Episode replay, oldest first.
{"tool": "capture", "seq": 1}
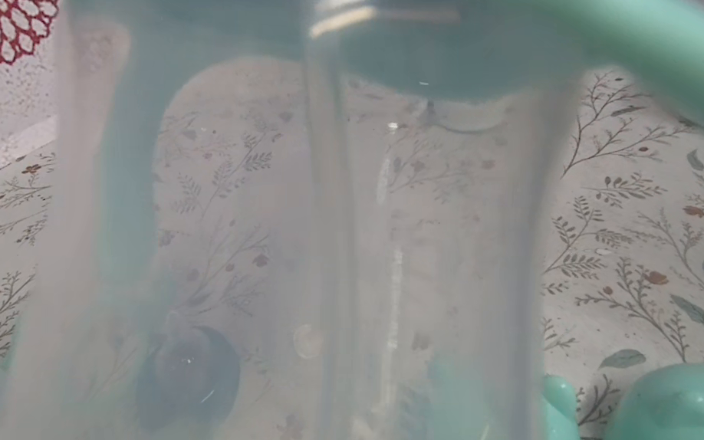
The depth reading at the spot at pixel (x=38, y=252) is 0.386 meters.
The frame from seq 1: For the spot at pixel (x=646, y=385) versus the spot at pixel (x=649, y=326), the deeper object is the spot at pixel (x=649, y=326).
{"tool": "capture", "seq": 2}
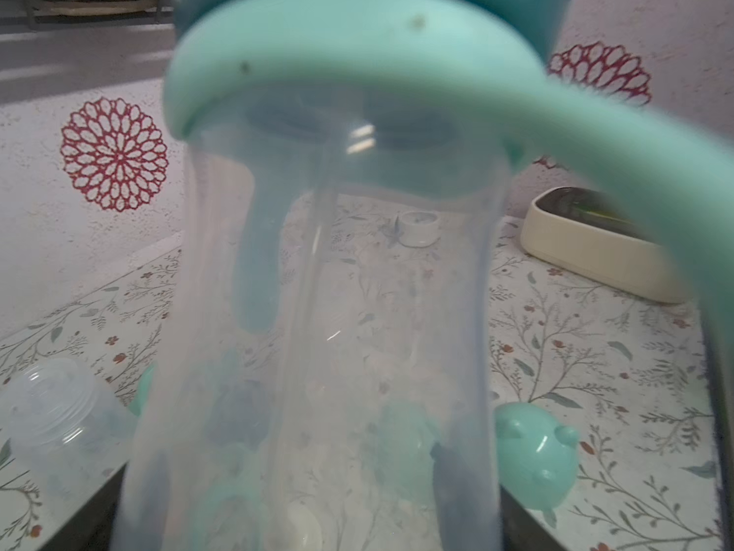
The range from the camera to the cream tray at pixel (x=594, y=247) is 0.489 meters.
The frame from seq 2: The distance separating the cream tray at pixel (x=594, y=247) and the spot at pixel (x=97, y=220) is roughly 0.741 meters.
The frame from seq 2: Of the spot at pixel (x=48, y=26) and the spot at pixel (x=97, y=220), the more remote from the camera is the spot at pixel (x=97, y=220).
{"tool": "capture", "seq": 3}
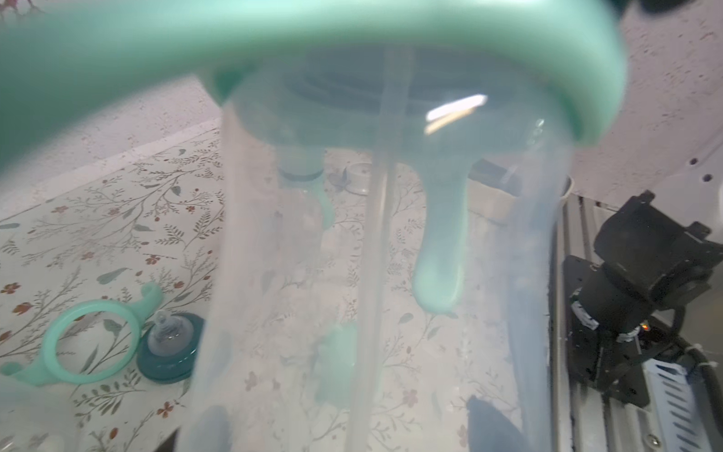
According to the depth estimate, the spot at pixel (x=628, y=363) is 0.306 meters from the camera.
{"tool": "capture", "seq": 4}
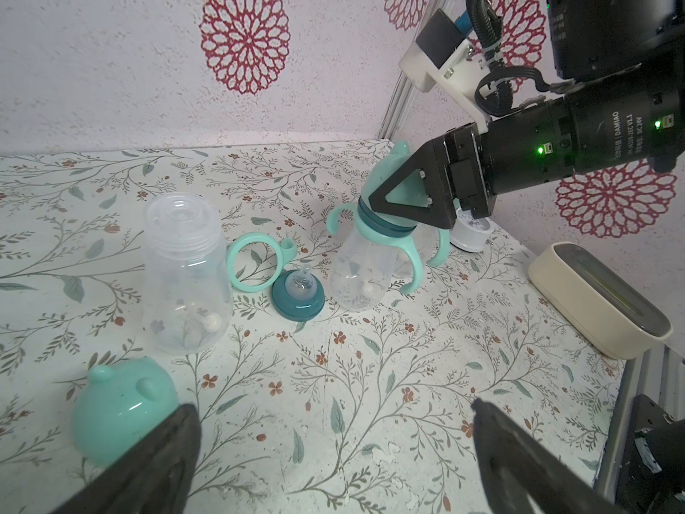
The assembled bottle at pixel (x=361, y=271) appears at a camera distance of 0.338 meters.
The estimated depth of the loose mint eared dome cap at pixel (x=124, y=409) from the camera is 0.197 meters.
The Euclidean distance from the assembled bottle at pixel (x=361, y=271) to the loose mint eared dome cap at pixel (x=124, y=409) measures 0.235 meters.
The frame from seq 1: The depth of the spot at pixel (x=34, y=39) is 0.520 meters.
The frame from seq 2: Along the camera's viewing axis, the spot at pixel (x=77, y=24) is 0.354 meters out.
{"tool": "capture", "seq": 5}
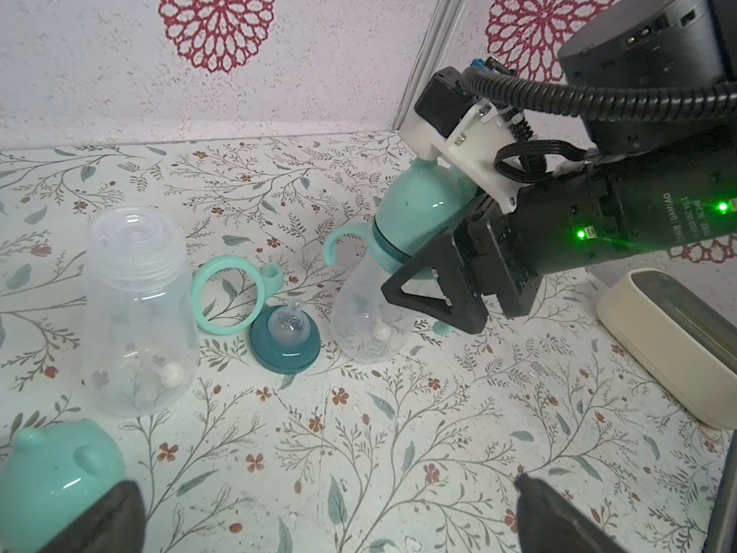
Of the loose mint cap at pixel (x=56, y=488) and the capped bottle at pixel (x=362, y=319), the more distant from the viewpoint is the capped bottle.
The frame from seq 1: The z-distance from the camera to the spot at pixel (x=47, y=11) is 0.524 meters.
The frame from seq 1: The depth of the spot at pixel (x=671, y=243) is 0.389 meters.
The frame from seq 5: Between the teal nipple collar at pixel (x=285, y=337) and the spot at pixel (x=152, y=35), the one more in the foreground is the teal nipple collar at pixel (x=285, y=337).
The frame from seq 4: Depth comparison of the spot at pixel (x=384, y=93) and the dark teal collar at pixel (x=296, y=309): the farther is the spot at pixel (x=384, y=93).
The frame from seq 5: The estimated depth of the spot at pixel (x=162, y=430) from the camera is 0.280 meters.
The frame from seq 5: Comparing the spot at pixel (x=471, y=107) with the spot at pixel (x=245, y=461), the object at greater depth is the spot at pixel (x=245, y=461).
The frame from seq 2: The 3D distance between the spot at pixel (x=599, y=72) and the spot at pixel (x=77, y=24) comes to 0.715 meters.
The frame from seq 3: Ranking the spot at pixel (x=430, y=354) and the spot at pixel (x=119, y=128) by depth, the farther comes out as the spot at pixel (x=119, y=128).
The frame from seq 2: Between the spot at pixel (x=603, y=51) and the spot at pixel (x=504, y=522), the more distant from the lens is the spot at pixel (x=603, y=51).
